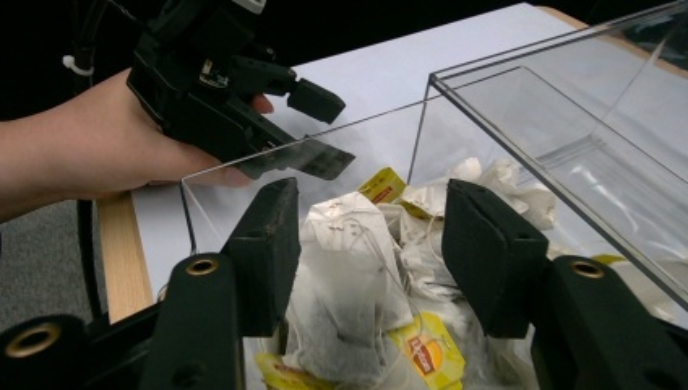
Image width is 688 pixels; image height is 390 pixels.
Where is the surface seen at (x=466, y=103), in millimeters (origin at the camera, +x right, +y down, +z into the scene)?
(51, -38, 145)

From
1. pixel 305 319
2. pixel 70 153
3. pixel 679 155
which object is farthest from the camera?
pixel 679 155

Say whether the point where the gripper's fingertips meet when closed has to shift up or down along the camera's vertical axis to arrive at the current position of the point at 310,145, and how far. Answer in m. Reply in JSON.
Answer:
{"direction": "up", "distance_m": 0.027}

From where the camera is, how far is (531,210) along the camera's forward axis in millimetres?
173

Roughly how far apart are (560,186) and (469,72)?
70mm

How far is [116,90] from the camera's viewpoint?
0.691 feet

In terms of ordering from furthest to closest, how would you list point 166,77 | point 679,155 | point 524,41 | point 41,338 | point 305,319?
point 524,41 → point 679,155 → point 166,77 → point 305,319 → point 41,338

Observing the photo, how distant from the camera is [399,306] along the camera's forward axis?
0.14 m

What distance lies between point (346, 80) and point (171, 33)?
203 mm

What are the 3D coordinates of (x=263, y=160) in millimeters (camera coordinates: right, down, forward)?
(-32, -14, 144)

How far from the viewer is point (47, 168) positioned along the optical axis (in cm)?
20.8

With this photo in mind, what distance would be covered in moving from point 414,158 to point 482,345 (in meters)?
0.09

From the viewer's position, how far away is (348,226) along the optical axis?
149 millimetres

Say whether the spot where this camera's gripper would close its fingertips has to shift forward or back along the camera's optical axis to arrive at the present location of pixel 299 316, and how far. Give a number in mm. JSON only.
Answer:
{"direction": "forward", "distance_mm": 20}

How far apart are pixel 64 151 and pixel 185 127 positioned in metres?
0.08

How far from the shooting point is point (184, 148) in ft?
0.71

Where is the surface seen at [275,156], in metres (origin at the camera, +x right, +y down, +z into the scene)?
(-0.028, -0.015, 0.144)

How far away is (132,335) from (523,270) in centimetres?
7.7

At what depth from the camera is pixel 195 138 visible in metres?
0.20

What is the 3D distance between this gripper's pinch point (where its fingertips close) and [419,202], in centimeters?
6.3

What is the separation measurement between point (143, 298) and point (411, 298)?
177 millimetres

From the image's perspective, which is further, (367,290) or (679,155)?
(679,155)

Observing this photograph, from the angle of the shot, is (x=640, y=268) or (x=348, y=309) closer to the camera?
(x=640, y=268)

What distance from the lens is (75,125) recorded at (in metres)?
0.21

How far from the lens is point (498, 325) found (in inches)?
3.07

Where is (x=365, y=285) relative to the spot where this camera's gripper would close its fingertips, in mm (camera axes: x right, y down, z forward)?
(0, 29, 25)
